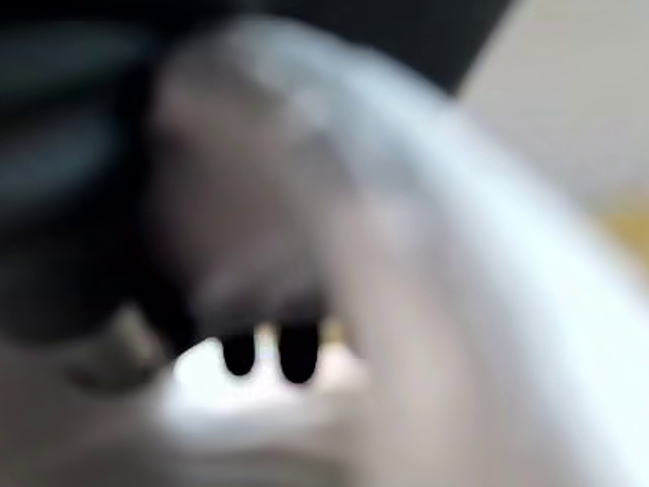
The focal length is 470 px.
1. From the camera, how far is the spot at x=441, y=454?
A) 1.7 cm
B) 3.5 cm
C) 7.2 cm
C) 7.2 cm
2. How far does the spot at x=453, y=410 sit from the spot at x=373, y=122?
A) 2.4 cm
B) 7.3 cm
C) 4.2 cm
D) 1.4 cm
C) 4.2 cm
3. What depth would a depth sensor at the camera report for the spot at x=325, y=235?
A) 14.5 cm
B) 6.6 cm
B) 6.6 cm
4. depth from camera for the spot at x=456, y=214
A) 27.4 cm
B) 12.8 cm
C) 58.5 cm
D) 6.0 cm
D) 6.0 cm
